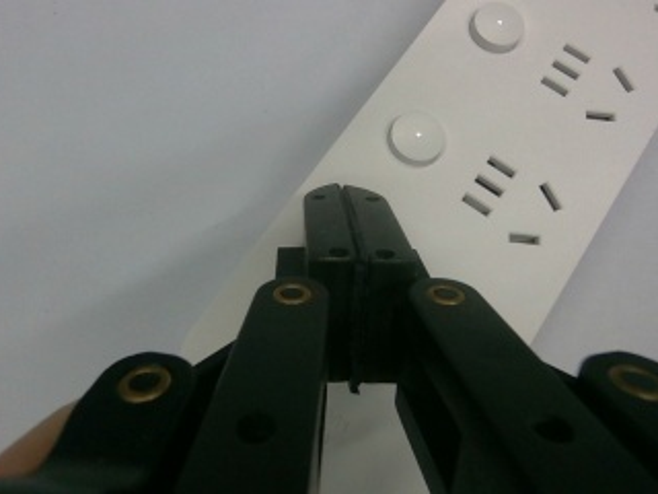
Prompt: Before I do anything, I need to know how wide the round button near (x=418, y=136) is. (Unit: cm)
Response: 1.6 cm

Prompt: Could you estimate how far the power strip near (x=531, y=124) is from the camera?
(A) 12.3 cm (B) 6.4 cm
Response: A

